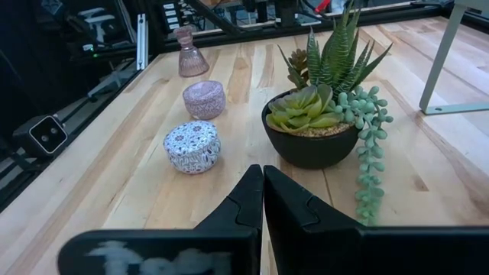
Q1. Test: the plant near (302, 111) width greater than 1 inch? Reply YES or NO.
A1. YES

Q2. Distance of the potted succulent from the lens in inches? Roughly is fine.
A2. Close to 9 inches.

Q3. distance from camera to the plant near (302, 111) in inches? Roughly is fine.
A3. About 9 inches.

